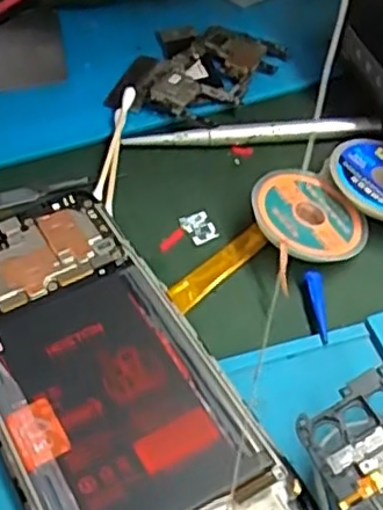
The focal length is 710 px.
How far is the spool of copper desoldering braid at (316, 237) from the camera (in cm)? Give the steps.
Endpoints: (277, 169), (330, 262)
Physical size ≈ 4.1 cm
Apparent size = √((330 - 277)² + (262 - 169)²) = 107 px
Depth = focal length × physical size / apparent size = 710 × 4.1 / 107 = 27.2 cm
